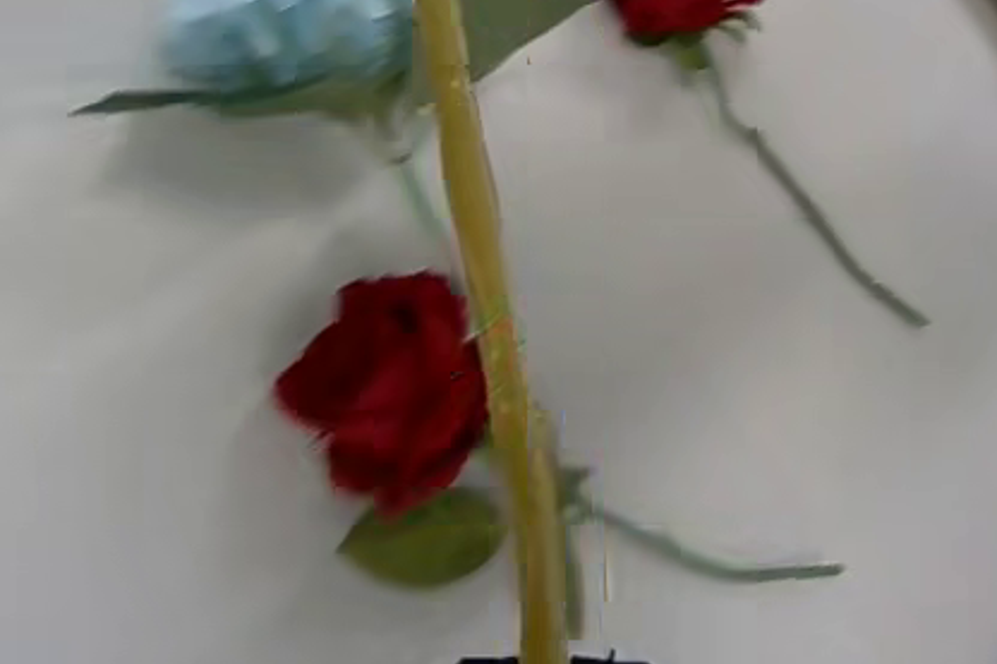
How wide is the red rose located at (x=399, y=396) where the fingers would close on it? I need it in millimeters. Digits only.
64
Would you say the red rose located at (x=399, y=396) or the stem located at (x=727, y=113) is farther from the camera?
stem
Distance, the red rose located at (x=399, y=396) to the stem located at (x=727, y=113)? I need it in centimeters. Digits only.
30.5
